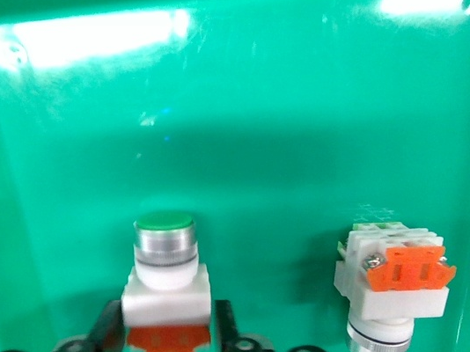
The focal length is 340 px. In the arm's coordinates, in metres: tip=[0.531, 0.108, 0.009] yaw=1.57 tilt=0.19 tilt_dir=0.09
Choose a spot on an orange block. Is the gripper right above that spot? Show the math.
Orange block: pixel (412, 267)
Where the gripper would land: (169, 334)
Gap right in the image ≈ 0.104 m
Gap up in the image ≈ 0.038 m
Image right, in the arm's axes = (cos(yaw), sin(yaw)) = (cos(1.57), sin(1.57)) = (0.001, 1.000)
Image up, in the arm's axes = (-sin(yaw), cos(yaw)) = (-1.000, 0.001)
Move = gap right × image right + gap up × image up = 0.104 × (0.001, 1.000) + 0.038 × (-1.000, 0.001) = (-0.038, 0.104) m
New position = tip + move = (0.531, 0.108) + (-0.038, 0.104) = (0.493, 0.212) m
Length of the move = √((-0.038)² + 0.104²) = 0.111 m
Lined up (within 0.02 m)? 0.111 ≥ 0.02, so no
